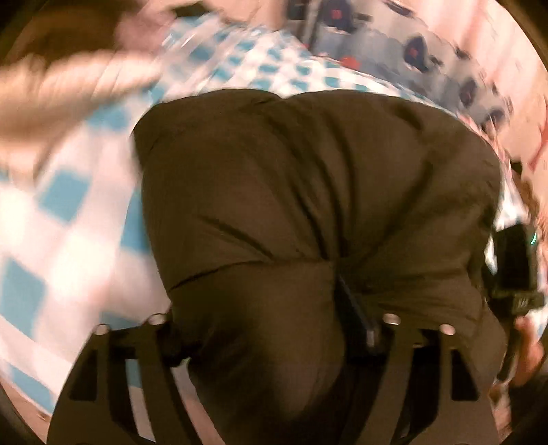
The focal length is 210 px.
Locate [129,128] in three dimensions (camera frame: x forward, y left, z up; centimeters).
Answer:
(20.4, 18.0, 11.7)

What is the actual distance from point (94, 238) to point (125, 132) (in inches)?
5.47

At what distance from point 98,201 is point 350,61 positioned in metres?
1.107

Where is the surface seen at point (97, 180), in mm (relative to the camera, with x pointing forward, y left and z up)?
(152, 170, 41)

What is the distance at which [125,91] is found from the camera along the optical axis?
0.617ft

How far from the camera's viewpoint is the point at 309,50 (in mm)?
734

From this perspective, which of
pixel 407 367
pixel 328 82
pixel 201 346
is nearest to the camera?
pixel 407 367

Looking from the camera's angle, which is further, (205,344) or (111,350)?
(205,344)

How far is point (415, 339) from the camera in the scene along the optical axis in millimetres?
61

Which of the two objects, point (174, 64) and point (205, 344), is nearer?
point (205, 344)

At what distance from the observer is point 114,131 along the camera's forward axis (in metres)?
0.181

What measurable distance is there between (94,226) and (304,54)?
2.858ft

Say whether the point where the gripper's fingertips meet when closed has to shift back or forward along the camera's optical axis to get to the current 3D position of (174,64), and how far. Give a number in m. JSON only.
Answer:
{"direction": "forward", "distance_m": 0.184}

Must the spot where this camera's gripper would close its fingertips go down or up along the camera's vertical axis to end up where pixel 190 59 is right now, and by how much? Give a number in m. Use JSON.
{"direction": "up", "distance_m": 0.393}

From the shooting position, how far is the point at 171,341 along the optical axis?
0.075 m

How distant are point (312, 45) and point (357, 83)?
1.133ft

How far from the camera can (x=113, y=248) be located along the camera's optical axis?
14.8cm

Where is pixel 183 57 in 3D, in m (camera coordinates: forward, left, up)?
(0.328, 0.193, 0.359)

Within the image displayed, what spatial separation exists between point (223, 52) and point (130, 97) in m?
0.397

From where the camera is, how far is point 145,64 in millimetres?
217

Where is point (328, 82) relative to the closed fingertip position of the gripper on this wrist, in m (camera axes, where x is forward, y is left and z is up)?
(0.466, -0.194, 0.512)

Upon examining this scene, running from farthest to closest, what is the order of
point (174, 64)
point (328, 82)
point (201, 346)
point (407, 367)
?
1. point (328, 82)
2. point (174, 64)
3. point (201, 346)
4. point (407, 367)

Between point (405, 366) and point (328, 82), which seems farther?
point (328, 82)

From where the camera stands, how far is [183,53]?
328 mm

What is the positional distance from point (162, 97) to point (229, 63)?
28.6 centimetres

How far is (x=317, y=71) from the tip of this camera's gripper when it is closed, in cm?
75.6

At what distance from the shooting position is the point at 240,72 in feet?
1.436
